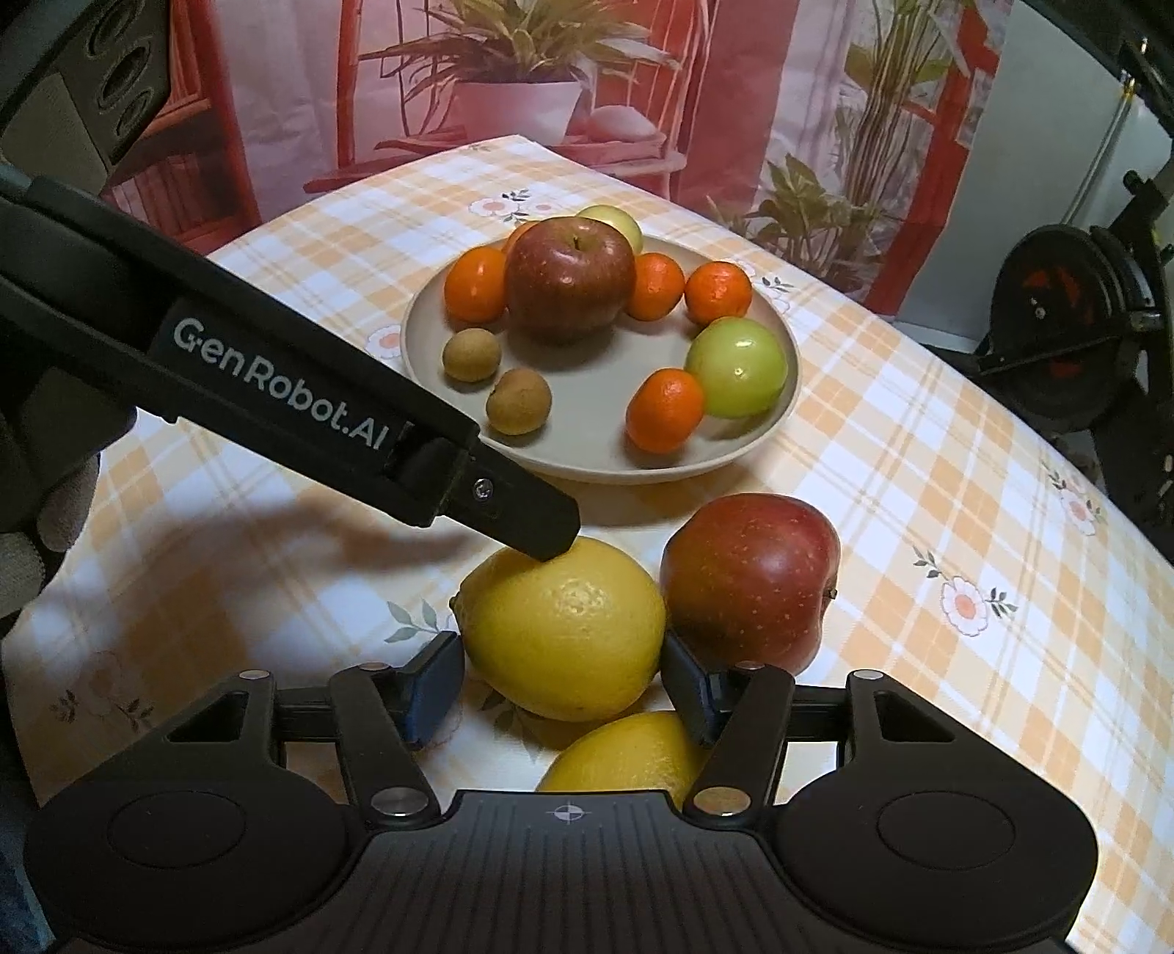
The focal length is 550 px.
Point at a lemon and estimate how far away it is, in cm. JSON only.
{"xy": [564, 634], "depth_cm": 12.3}
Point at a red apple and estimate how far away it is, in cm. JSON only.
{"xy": [569, 269], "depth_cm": 23.1}
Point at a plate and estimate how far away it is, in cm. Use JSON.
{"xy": [593, 376], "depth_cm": 26.2}
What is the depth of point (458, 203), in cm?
38.3
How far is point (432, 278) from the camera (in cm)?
26.8
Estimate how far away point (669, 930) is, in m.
0.038
